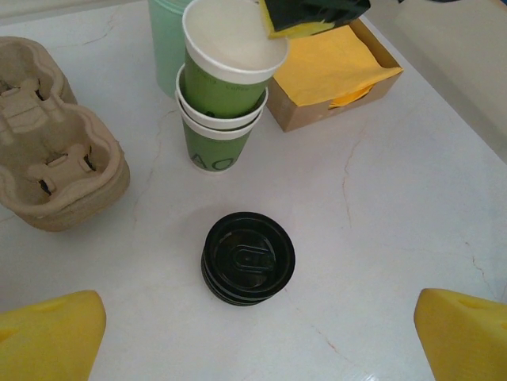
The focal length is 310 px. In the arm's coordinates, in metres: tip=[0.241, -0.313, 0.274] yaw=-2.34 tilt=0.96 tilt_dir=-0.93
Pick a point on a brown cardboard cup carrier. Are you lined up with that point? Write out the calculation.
Brown cardboard cup carrier: at (55, 167)
Spot straight below the gripper: (204, 342)
Gap right in the picture ≈ -0.165 m
Gap up in the picture ≈ 0.158 m
Picture right, in the arm's axes = (cos(yaw), sin(yaw)) = (cos(-2.34), sin(-2.34)) = (-0.696, -0.718)
Picture up, in the arm's axes = (-sin(yaw), cos(yaw)) = (0.718, -0.696)
Move = gap right × picture right + gap up × picture up = -0.165 × (-0.696, -0.718) + 0.158 × (0.718, -0.696) = (0.228, 0.009) m
Target = tip + move = (0.241, -0.313) + (0.228, 0.009) = (0.469, -0.304) m
Length of the move = √(0.228² + 0.009²) = 0.228 m
Lined up (within 0.02 m)? 0.228 ≥ 0.02, so no
